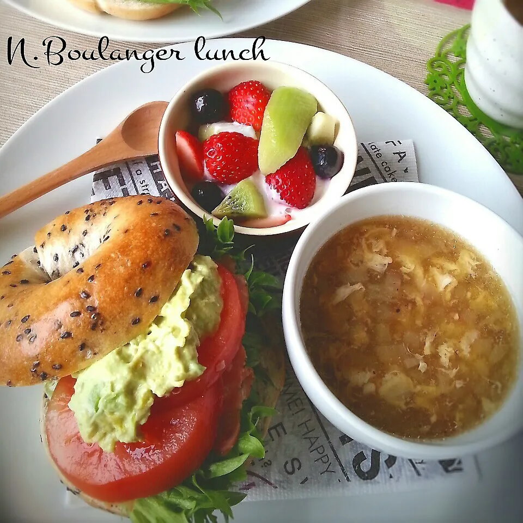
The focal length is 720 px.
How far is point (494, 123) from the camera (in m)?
0.39
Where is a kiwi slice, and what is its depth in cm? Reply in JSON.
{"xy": [284, 126], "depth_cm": 34.0}
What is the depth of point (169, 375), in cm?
27.6
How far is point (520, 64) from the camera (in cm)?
35.6
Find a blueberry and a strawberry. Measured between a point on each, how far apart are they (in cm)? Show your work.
Blueberry: pixel (208, 106), depth ≈ 34.8 cm
Strawberry: pixel (295, 180), depth ≈ 33.7 cm
Difference in the image plane ≈ 5.5 cm
Depth difference = 34.8 - 33.7 = 1.1 cm
Distance = √(difference in the image plane² + depth difference²) = √(5.5² + 1.1²) = 5.6 cm
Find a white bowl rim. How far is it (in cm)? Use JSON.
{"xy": [244, 65], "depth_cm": 35.1}
